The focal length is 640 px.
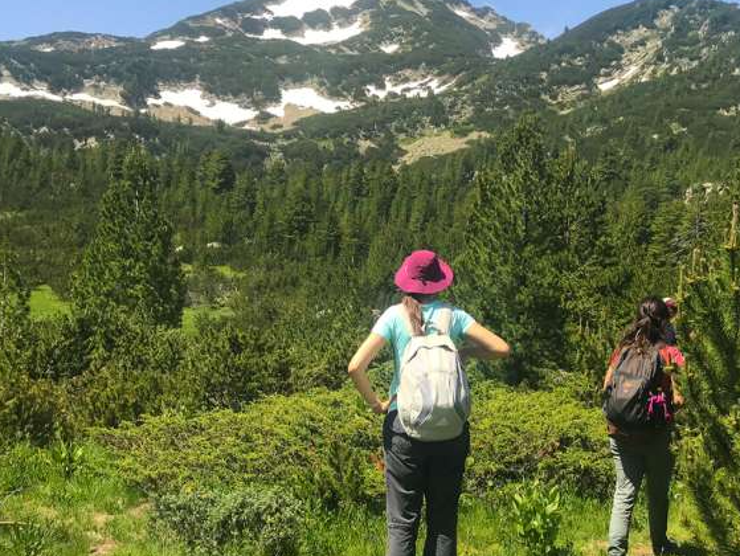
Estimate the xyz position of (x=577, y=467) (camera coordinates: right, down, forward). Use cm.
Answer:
(234, 214, 716)

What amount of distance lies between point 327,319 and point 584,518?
45475mm

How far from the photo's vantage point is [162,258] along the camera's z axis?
34.9 m

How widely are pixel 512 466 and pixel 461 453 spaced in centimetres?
376

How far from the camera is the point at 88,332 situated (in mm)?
19967

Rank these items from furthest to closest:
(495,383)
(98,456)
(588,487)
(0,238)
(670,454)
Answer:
1. (0,238)
2. (495,383)
3. (98,456)
4. (588,487)
5. (670,454)

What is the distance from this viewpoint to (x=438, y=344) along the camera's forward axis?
380 centimetres

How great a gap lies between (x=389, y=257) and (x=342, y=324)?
34333 mm

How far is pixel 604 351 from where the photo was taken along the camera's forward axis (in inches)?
458

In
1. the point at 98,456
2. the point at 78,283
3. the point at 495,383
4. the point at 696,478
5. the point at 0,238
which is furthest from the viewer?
the point at 0,238

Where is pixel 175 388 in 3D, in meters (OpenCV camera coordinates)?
(-3.92, 2.23, 13.41)

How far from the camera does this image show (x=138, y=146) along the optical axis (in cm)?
3874

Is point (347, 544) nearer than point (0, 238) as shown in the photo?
Yes

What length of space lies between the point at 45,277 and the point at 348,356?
53439 mm

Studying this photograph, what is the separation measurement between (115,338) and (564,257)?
1510 centimetres

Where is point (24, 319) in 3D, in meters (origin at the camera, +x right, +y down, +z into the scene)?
(-12.12, 1.45, 23.57)

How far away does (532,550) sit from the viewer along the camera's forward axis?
5.52 meters

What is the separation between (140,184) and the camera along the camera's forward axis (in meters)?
36.1

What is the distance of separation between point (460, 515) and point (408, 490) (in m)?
3.05

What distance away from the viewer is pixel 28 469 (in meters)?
7.79

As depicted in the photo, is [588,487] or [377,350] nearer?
[377,350]

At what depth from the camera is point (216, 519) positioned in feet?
18.3

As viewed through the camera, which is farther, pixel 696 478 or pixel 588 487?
pixel 588 487
